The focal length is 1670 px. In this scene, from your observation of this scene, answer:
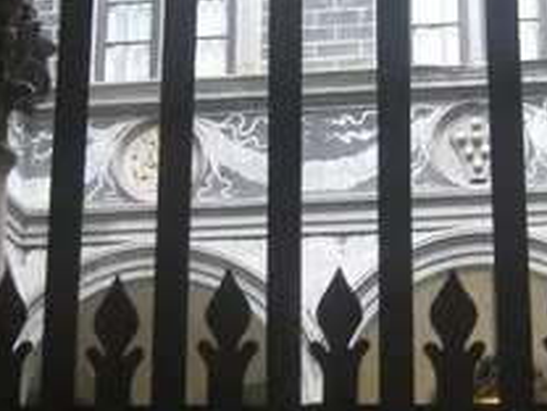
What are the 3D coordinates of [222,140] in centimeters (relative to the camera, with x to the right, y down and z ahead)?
(-45, -57, 1481)

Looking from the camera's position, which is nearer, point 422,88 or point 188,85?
point 188,85

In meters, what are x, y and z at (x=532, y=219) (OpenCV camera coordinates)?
(2.22, 0.13, 14.22)

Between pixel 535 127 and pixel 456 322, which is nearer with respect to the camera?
pixel 456 322

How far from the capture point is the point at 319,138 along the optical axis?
48.3ft

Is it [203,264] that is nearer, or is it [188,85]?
[188,85]

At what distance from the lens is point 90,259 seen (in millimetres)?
14623

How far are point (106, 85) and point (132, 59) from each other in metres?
0.44

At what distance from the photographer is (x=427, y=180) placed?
14.4 metres

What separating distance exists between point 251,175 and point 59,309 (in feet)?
39.9

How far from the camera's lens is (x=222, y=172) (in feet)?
48.3

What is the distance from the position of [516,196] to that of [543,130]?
39.7 ft

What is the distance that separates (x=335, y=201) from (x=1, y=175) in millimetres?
6982

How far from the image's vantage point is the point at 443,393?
2.28 meters

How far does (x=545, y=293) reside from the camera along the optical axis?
46.4 ft

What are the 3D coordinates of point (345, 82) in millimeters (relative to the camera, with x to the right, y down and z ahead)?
(637, -1078, 14702)

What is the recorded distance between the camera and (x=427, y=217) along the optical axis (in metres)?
14.3

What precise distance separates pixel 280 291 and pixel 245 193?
12185mm

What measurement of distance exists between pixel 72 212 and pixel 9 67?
15.5 feet

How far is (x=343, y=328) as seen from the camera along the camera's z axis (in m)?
2.32

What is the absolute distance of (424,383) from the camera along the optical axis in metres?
14.7
